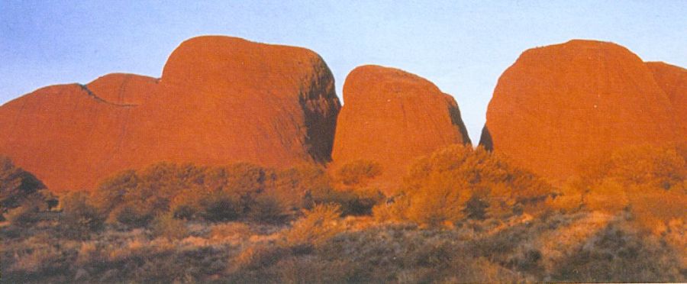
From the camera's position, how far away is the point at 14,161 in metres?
37.1

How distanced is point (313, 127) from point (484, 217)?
22308 mm

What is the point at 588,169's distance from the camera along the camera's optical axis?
85.8 feet

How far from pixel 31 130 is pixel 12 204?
19.2 m

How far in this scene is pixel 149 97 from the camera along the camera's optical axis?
4291 centimetres

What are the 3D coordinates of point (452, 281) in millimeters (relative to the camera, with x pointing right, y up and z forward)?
(1533, -1964, 7723)

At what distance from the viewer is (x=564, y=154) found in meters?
36.2

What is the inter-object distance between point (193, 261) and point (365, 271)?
360 centimetres

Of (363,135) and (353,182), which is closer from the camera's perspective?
(353,182)

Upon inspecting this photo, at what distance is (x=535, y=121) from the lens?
38.2 m

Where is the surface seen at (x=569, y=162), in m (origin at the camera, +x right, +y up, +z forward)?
(14.73, -1.37, 35.78)

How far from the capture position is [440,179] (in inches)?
743

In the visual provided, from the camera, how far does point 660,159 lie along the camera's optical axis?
23.0 m

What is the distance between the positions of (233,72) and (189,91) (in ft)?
10.8

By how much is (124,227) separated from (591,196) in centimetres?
1714

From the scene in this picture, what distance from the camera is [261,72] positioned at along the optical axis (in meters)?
39.6

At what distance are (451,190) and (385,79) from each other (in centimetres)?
2350

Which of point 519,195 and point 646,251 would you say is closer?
point 646,251

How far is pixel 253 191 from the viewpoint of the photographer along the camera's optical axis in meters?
26.2

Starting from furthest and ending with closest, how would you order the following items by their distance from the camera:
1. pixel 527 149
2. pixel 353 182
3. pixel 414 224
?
1. pixel 527 149
2. pixel 353 182
3. pixel 414 224

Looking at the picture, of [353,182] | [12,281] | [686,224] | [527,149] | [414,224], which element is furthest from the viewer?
[527,149]

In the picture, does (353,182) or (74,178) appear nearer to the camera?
(353,182)

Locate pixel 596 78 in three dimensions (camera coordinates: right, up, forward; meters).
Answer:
(17.51, 4.41, 37.91)
